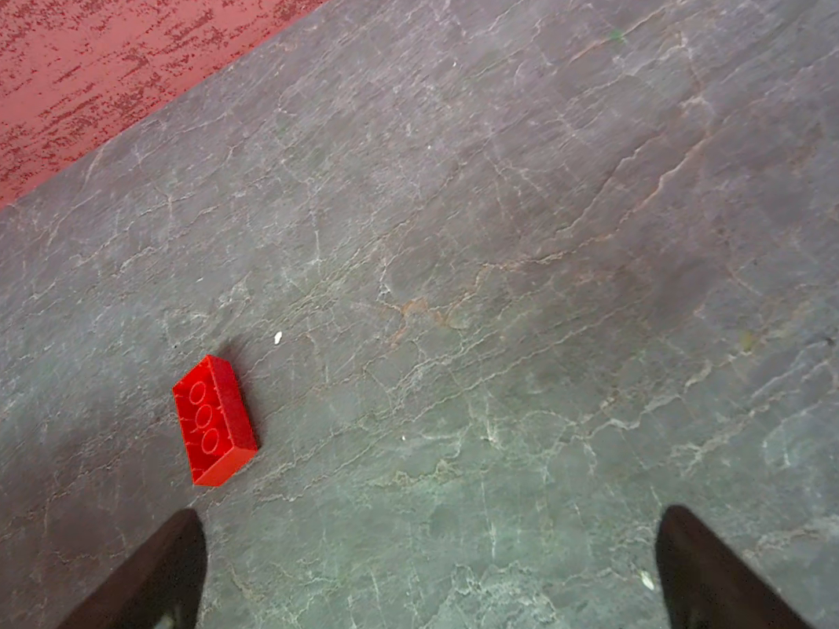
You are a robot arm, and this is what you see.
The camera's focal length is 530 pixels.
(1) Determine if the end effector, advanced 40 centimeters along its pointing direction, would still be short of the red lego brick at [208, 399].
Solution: No
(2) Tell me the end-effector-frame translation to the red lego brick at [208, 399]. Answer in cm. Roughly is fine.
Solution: left by 13, then down by 13, then forward by 18
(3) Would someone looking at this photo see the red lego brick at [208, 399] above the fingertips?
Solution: Yes
